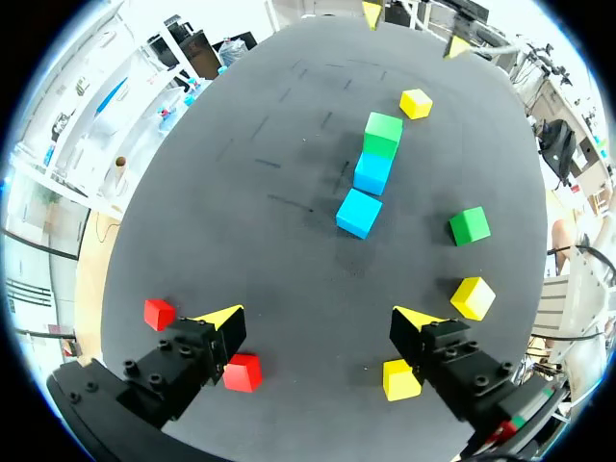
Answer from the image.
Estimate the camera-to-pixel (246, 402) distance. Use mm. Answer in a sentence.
The camera is separated from pixel (246, 402) by 159mm.
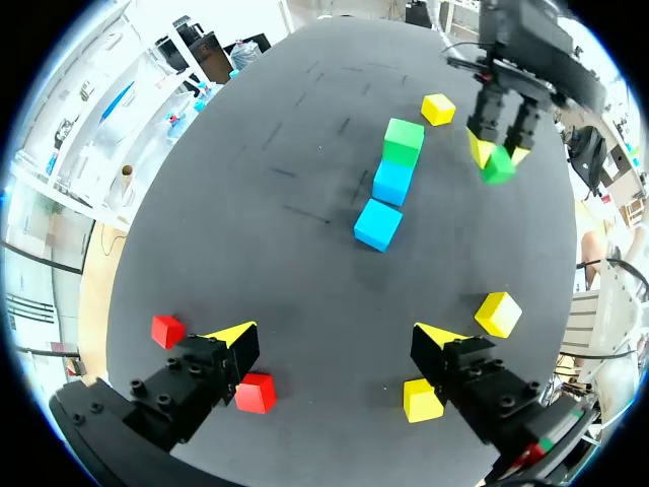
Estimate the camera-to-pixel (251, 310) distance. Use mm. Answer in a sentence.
The camera is separated from pixel (251, 310) by 190mm.
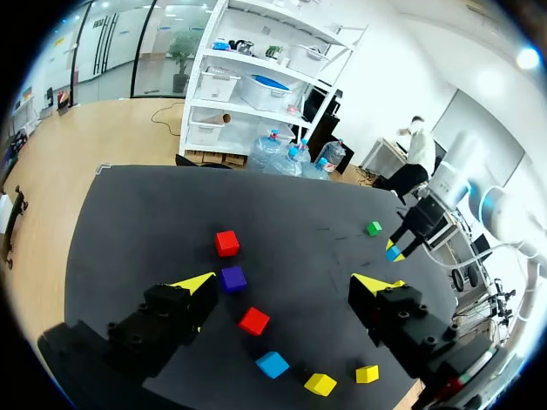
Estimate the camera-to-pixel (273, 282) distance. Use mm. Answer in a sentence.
The camera is separated from pixel (273, 282) by 288mm.
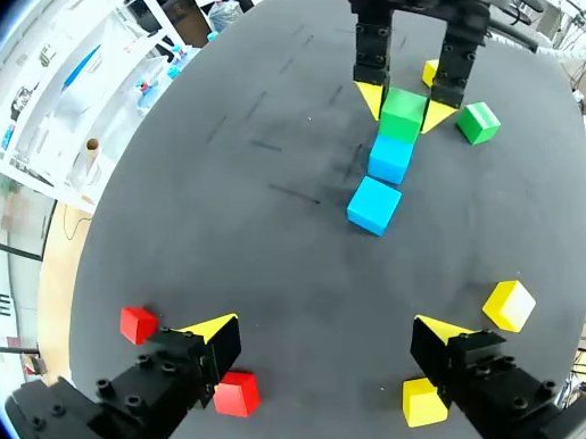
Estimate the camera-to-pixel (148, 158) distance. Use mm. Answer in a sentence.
The camera is separated from pixel (148, 158) by 280mm.
